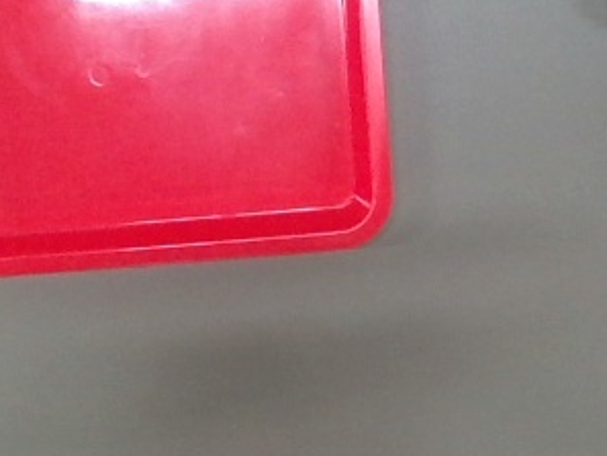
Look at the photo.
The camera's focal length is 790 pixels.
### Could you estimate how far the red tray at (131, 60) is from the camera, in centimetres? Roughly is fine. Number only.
55

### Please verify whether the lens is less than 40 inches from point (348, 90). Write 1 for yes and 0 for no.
1

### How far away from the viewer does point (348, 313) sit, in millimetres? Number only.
587

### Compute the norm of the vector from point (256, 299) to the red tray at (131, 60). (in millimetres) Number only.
192

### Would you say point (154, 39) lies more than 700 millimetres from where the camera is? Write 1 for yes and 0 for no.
0

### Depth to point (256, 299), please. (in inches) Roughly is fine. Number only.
23

